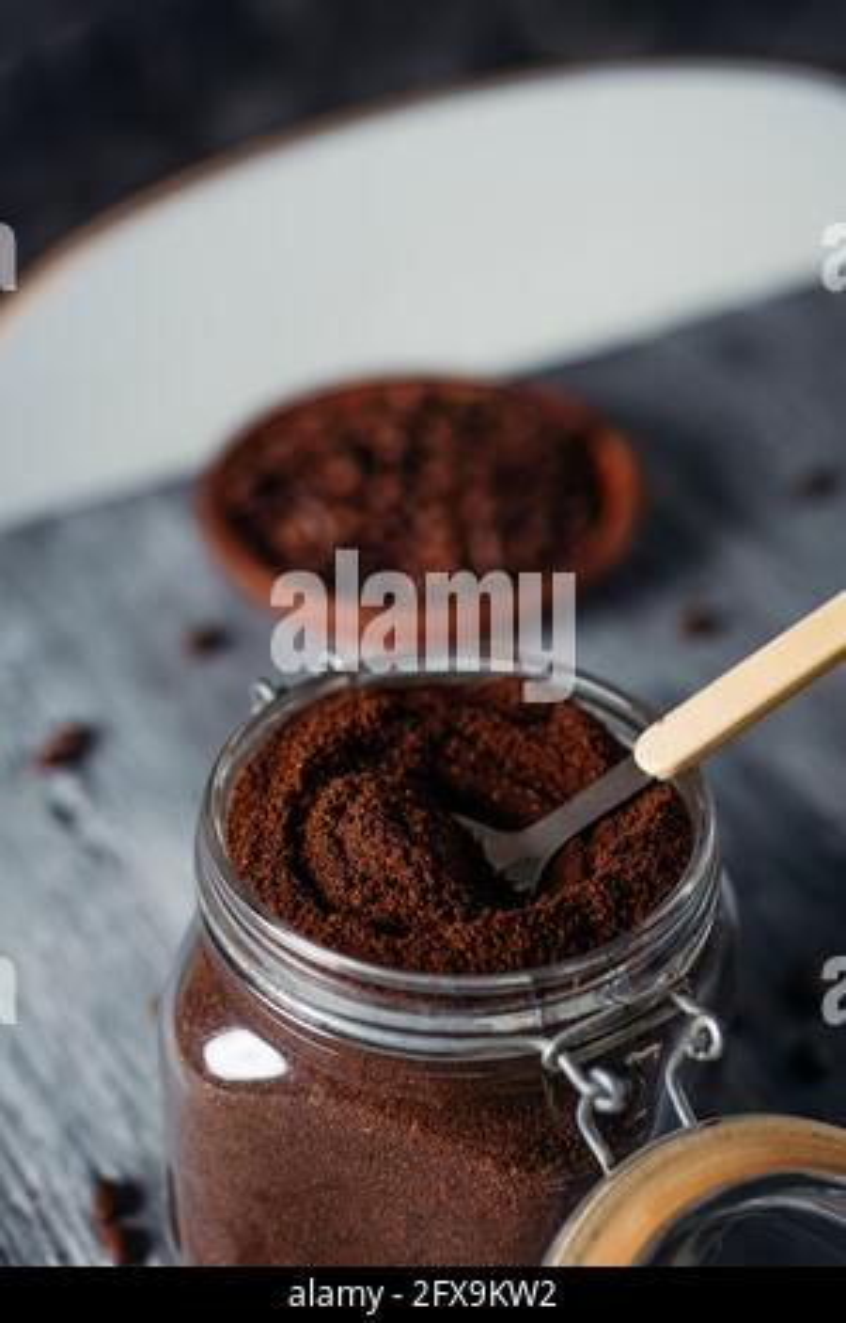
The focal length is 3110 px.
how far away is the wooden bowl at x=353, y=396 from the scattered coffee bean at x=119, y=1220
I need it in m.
Around 0.273 metres.
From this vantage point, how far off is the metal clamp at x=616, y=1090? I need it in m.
I'd say 0.542 metres.
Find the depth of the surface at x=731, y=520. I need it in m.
About 0.825 metres from the camera.
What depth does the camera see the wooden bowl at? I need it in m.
Its depth is about 0.834 metres.
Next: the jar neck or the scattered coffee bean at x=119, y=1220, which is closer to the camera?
The jar neck is closer.
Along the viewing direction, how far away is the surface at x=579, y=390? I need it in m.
Estimated at 0.870 metres.
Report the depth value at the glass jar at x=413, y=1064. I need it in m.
The glass jar at x=413, y=1064 sits about 0.552 metres away.
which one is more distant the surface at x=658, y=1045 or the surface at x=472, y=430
The surface at x=472, y=430.
